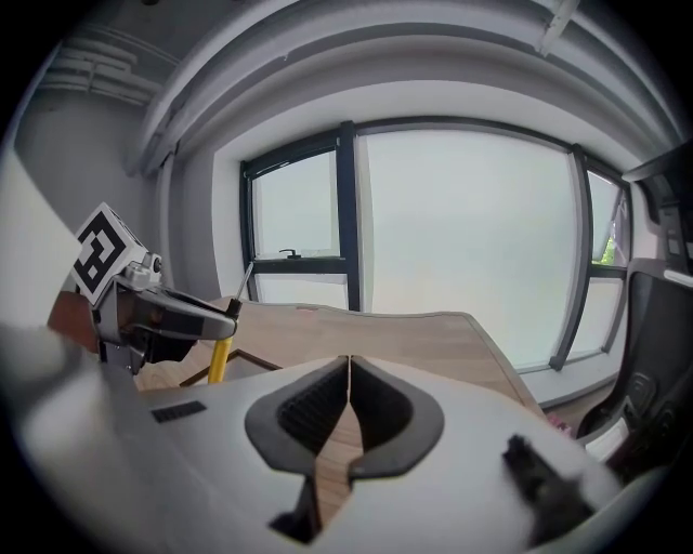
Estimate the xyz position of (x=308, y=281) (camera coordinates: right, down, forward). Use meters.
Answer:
(-0.294, 0.043, 1.167)

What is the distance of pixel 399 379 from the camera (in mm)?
67

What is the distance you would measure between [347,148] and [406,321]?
99.7 cm

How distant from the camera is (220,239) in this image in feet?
3.318

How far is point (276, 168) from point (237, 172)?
1.287 ft

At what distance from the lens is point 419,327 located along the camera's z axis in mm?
506

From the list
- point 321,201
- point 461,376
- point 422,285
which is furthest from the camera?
point 321,201

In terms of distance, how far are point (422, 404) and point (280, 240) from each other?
4.350 ft

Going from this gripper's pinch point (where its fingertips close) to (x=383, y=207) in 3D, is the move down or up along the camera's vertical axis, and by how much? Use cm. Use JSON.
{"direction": "up", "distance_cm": 47.5}

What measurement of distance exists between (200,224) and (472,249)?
1903 millimetres

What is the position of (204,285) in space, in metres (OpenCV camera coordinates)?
(-1.186, 0.075, 1.087)

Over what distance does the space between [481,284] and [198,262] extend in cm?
206.6

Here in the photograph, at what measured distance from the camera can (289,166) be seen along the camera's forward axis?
104.1cm

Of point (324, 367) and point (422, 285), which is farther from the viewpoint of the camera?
point (422, 285)

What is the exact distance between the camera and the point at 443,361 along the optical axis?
0.329 m

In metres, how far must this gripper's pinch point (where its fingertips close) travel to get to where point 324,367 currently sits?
0.017

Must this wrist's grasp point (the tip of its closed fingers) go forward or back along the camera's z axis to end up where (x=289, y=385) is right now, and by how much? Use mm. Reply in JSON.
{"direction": "back", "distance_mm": 43}

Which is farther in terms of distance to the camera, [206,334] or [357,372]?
[206,334]

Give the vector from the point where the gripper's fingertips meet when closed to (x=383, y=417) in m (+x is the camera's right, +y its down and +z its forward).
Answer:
(0.024, 0.016, -0.042)

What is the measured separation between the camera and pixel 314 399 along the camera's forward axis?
0.216 ft

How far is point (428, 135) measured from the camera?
0.762 meters

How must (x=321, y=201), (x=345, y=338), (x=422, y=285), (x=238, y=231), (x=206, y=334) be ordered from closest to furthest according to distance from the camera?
(x=206, y=334) → (x=345, y=338) → (x=422, y=285) → (x=321, y=201) → (x=238, y=231)

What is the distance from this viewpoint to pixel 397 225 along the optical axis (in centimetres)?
94.2

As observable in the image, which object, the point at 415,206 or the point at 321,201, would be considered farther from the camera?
the point at 321,201

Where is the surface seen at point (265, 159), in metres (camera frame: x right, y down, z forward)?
(-0.648, -0.915, 1.043)

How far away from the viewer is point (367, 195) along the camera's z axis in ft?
3.123

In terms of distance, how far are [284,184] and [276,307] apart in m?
0.920
